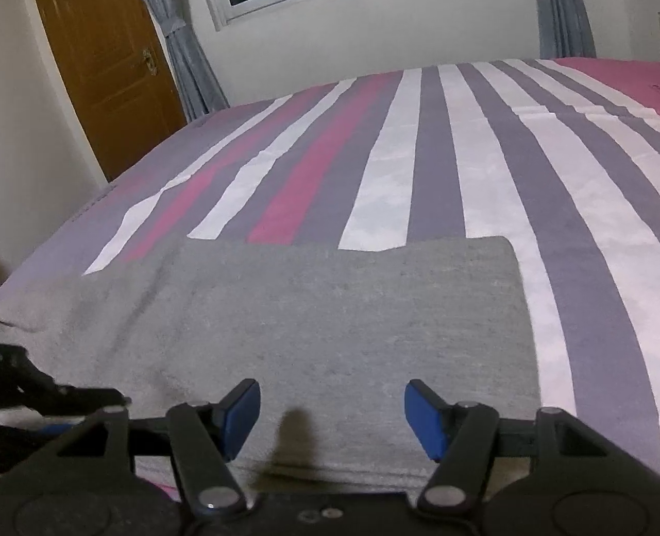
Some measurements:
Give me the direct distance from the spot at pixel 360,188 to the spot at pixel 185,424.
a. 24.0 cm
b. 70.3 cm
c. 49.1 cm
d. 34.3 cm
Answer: d
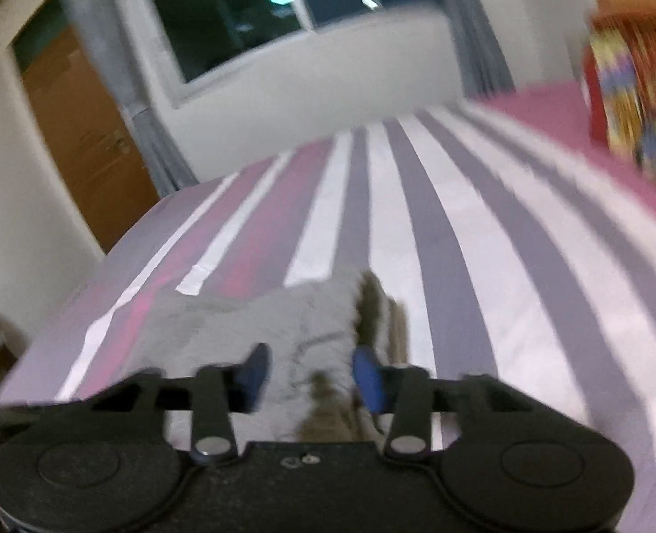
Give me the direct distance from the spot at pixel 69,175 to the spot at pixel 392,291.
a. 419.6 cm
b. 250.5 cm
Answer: b
